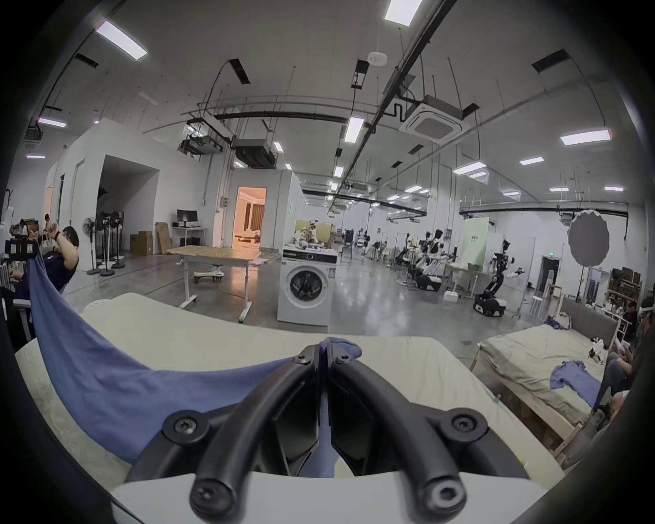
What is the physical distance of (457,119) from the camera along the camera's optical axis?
2.114 meters

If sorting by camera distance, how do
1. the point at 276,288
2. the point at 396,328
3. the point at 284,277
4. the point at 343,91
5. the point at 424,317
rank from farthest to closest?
the point at 343,91 > the point at 276,288 > the point at 424,317 > the point at 396,328 > the point at 284,277

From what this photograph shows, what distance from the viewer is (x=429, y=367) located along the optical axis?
2.302 ft

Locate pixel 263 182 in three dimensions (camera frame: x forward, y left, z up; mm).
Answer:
(6307, 2275, 2880)

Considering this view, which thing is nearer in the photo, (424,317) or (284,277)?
(284,277)

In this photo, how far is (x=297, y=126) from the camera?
6419 millimetres

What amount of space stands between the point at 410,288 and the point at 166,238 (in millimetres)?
6718

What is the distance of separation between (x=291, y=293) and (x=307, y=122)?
22.945 feet

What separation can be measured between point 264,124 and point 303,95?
2693 mm

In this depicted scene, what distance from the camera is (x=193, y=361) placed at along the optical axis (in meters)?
0.540

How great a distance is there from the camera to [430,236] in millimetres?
5323

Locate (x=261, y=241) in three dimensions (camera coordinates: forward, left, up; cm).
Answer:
(668.5, 238.9, 76.7)

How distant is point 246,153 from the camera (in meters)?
4.930

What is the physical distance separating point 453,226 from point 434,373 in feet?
22.972

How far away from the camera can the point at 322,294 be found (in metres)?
2.063

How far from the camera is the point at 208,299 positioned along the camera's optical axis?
7.522ft

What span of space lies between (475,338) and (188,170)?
26.328ft

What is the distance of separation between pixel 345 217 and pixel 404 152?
13.321ft

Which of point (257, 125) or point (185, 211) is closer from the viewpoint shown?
point (185, 211)

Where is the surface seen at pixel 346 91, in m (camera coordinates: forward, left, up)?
(4.056, -0.520, 4.808)

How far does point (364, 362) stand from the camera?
28.74 inches

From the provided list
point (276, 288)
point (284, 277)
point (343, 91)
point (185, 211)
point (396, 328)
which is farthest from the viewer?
point (185, 211)

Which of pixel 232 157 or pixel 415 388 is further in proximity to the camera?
pixel 232 157
